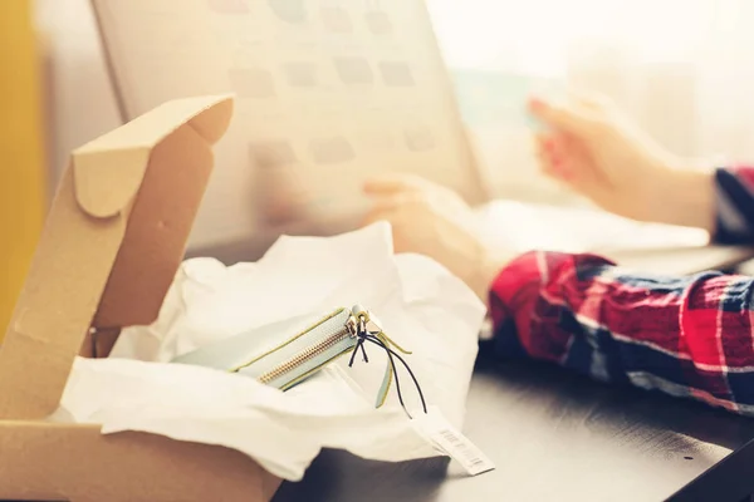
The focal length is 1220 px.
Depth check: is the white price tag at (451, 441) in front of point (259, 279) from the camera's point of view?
yes

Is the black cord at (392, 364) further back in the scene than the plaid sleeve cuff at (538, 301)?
no

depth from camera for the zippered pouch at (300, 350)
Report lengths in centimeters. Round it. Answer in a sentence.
Along the camera's viewing axis, the zippered pouch at (300, 350) is 78 centimeters out.

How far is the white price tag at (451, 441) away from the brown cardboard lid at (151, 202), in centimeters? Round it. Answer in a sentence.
Going straight from the white price tag at (451, 441) to the brown cardboard lid at (151, 202) covers 28 centimeters.

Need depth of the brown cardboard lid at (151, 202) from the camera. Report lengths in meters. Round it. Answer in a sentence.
The estimated depth of the brown cardboard lid at (151, 202) from the camera is 0.88 meters.

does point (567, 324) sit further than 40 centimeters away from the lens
yes

